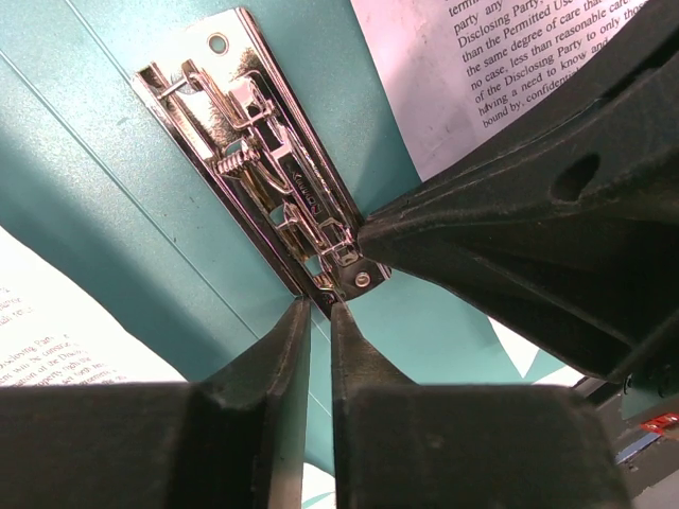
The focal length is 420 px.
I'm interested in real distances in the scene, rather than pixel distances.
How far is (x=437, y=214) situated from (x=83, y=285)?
0.367 ft

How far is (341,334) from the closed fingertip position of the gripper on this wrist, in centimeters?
4.0

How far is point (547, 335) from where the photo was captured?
112mm

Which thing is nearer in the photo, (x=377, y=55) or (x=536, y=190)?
(x=536, y=190)

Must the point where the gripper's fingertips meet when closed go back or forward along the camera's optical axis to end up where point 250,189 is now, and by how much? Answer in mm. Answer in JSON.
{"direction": "back", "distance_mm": 24}

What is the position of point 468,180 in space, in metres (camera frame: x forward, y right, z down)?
(0.099, 0.030, -0.019)

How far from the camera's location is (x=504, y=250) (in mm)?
103

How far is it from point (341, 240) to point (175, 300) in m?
0.06

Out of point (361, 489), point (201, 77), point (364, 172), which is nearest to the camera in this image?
point (361, 489)

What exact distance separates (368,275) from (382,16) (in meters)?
0.08

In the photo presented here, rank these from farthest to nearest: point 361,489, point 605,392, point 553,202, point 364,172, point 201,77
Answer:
point 605,392
point 364,172
point 201,77
point 553,202
point 361,489

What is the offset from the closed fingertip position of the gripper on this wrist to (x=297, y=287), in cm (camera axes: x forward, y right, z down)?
(-0.2, -0.9, -0.9)

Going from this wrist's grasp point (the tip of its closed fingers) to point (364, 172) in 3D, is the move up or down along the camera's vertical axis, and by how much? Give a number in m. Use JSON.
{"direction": "up", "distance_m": 0.047}

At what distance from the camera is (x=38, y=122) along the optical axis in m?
0.11

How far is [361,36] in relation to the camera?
113mm

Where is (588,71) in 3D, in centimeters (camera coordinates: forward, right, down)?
(8.1, 4.9, -3.7)

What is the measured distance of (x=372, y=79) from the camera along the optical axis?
0.392ft

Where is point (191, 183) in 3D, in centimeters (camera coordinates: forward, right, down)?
(12.3, -4.5, -2.2)

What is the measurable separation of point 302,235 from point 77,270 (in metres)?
0.07

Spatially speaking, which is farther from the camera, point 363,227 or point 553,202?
point 363,227

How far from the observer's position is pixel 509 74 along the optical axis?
0.418ft

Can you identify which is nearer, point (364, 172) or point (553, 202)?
point (553, 202)

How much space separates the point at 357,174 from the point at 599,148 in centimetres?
7.7

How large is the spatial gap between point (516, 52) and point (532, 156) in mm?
61

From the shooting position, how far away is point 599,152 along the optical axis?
0.217 feet

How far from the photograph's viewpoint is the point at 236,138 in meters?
0.12

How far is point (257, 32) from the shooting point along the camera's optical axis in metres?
0.11
